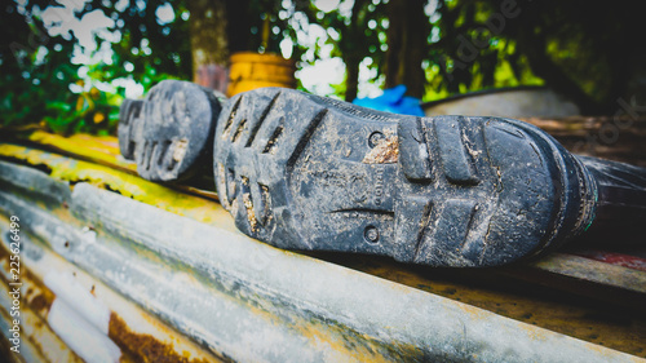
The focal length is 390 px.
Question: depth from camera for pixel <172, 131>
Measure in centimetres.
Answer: 38.5 centimetres

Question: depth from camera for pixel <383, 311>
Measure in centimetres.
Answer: 28.2 centimetres

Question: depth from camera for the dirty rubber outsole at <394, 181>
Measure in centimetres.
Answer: 27.4 centimetres

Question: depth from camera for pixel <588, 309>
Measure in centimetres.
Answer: 27.6 centimetres

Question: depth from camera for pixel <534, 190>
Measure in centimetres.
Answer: 24.6 centimetres

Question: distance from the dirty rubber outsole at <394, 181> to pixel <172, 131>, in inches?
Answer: 9.1 inches

